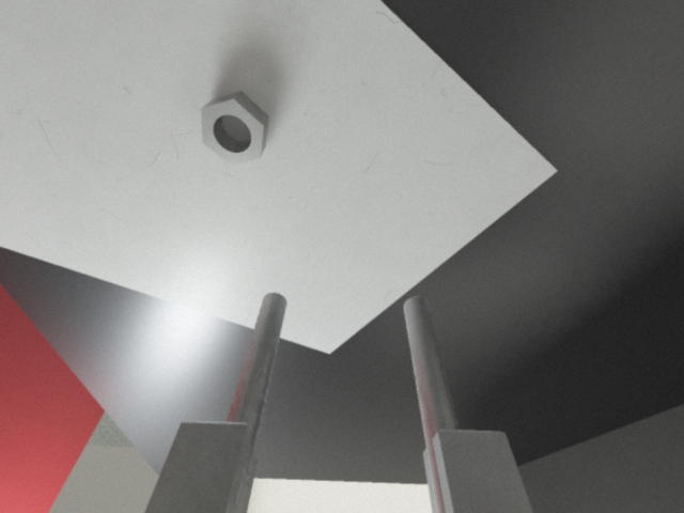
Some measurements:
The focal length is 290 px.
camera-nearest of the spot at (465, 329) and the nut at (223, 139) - The nut at (223, 139)
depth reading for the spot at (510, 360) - 0.44 metres
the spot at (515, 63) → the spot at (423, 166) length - 0.08 metres
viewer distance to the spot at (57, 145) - 0.21 metres
